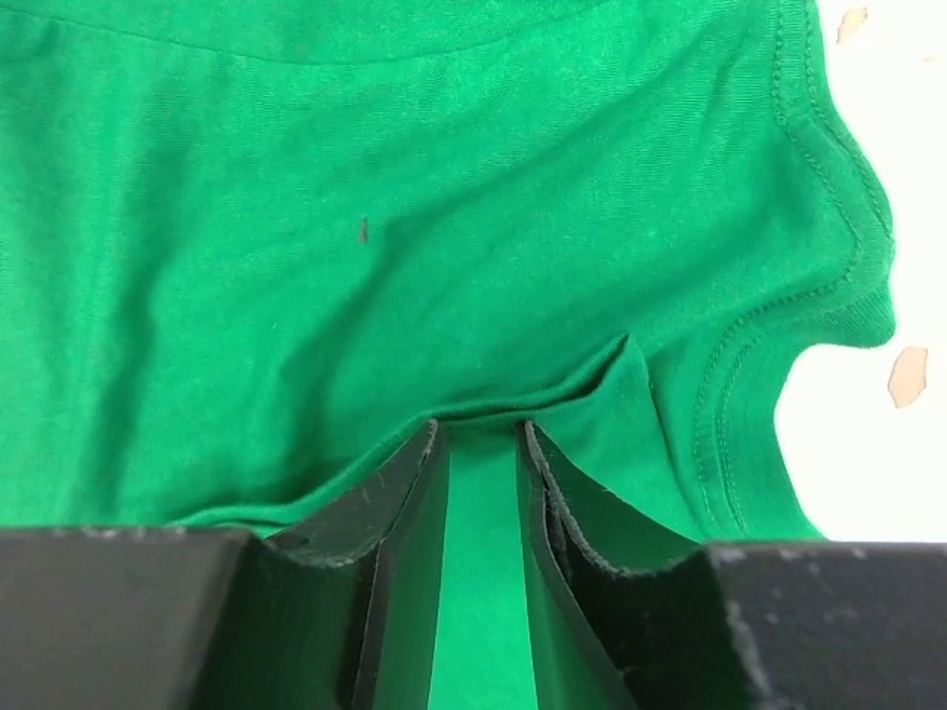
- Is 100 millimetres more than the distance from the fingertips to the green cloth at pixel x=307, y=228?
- Yes.
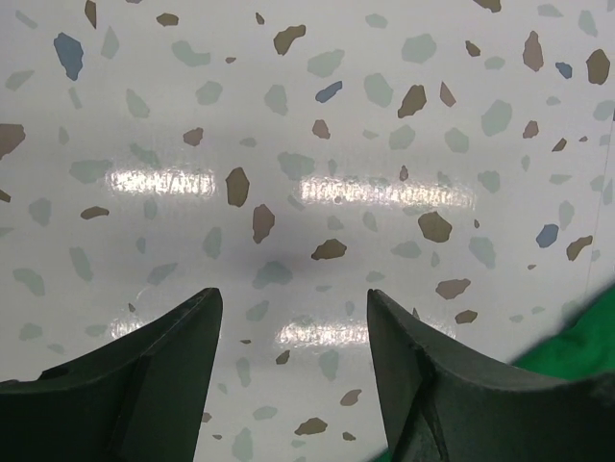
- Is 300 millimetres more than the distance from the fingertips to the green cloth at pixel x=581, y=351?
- Yes.
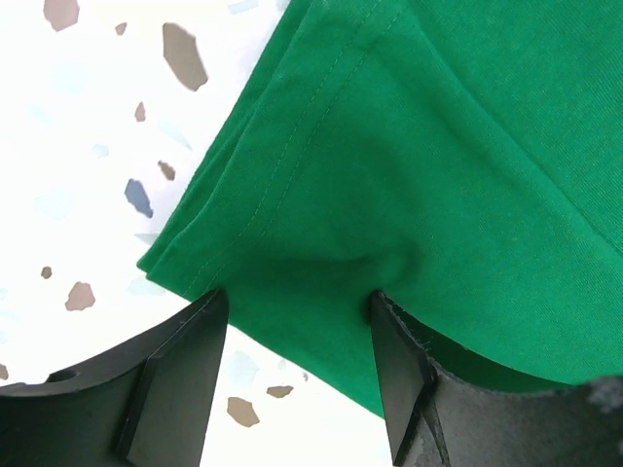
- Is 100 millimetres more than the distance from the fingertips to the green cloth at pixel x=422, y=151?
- Yes.
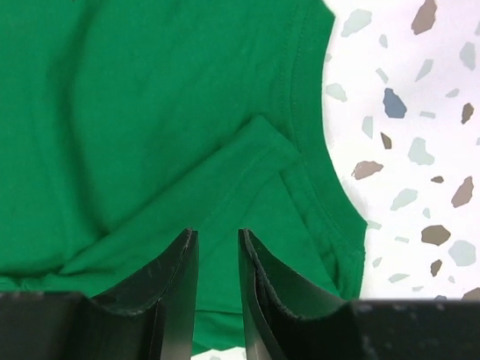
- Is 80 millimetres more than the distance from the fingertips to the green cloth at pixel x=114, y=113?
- No.
